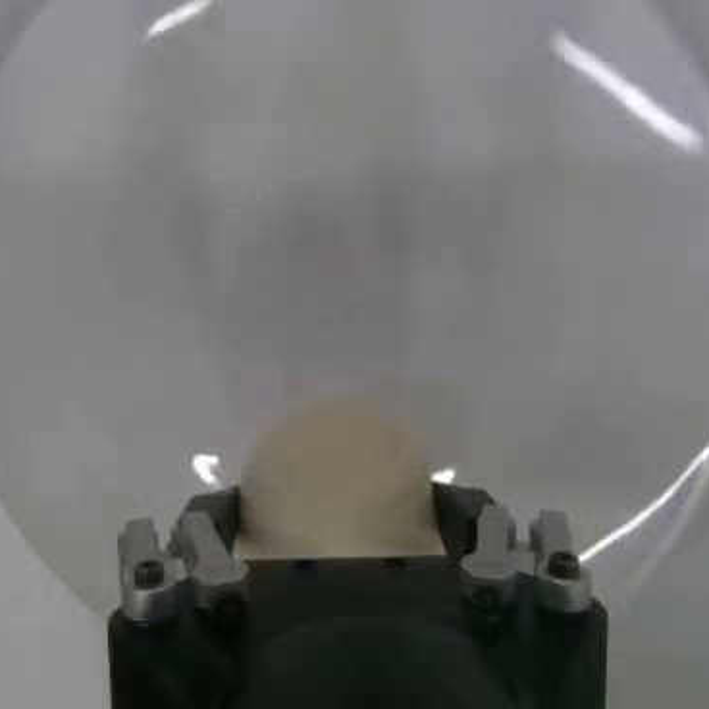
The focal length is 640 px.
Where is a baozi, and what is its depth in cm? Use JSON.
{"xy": [336, 472], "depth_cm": 23.0}
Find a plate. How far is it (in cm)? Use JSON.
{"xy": [357, 232], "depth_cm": 26.6}
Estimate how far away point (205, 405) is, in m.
0.263
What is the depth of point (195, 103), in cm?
25.8
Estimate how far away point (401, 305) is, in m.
0.268
